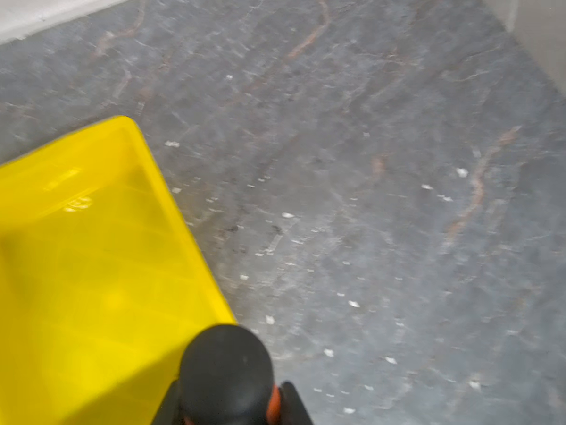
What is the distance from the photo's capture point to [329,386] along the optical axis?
303 mm

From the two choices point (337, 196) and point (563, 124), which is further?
point (563, 124)

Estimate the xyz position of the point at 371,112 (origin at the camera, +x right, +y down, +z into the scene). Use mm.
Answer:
(103, -113, 404)

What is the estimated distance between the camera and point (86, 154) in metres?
0.258

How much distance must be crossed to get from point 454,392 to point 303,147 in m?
0.271

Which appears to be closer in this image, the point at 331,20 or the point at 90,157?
the point at 90,157

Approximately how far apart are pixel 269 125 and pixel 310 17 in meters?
0.168

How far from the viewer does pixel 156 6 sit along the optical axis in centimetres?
39.7

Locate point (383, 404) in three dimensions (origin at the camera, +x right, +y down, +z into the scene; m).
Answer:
(0.089, 0.165, 0.308)

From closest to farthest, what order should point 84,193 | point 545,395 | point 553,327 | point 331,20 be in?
1. point 84,193
2. point 545,395
3. point 553,327
4. point 331,20

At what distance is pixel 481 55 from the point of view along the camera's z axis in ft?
1.503

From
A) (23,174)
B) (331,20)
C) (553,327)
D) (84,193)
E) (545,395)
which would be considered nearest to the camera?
(23,174)

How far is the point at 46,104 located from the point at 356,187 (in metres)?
0.365

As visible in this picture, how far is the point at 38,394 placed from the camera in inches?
9.46

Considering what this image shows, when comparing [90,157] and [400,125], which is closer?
[90,157]

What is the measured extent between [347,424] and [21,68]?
502mm

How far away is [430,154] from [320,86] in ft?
0.492

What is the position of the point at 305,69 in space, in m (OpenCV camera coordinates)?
(0.025, -0.168, 0.407)

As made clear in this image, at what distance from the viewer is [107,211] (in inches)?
12.03

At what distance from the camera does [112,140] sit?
0.870 ft

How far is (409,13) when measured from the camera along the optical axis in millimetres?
462

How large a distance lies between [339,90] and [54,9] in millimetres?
372

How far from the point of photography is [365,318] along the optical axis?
1.077ft
